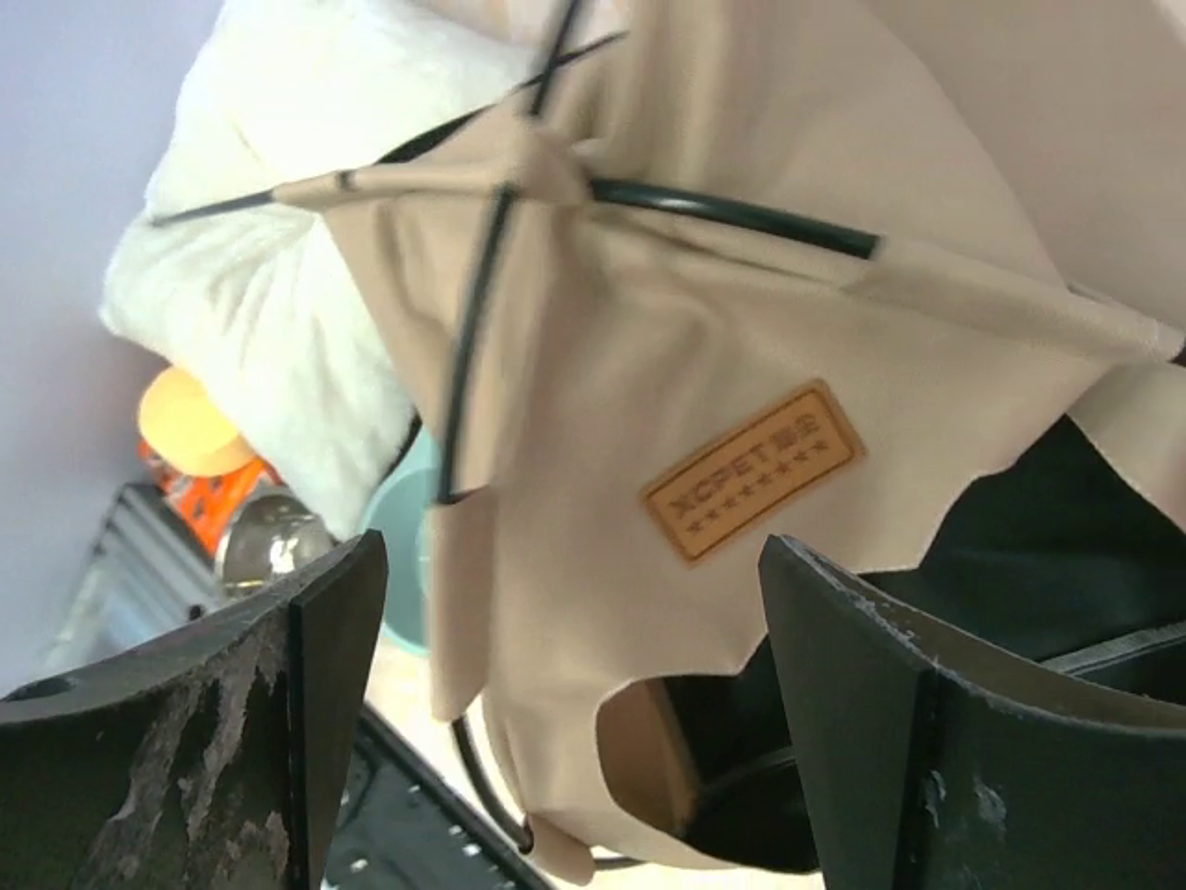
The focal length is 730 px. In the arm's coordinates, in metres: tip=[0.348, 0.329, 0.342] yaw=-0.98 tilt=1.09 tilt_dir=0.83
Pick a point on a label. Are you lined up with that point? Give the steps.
Label: at (751, 470)
Going straight down, the gripper lands at: (701, 558)
Gap right in the picture ≈ 0.018 m
Gap up in the picture ≈ 0.027 m
Picture right, in the arm's axes = (cos(yaw), sin(yaw)) = (cos(-0.98), sin(-0.98)) = (0.557, -0.830)
Picture up, in the arm's axes = (-sin(yaw), cos(yaw)) = (0.830, 0.557)
Move = gap right * picture right + gap up * picture up = 0.018 * (0.557, -0.830) + 0.027 * (0.830, 0.557) = (0.032, 0.000) m
New position = tip + move = (0.348, 0.329) + (0.032, 0.000) = (0.380, 0.329) m
Distance to move = sqrt(0.032^2 + 0.000^2) = 0.032 m
Lined up (within 0.02 m)? 0.032 >= 0.02, so no
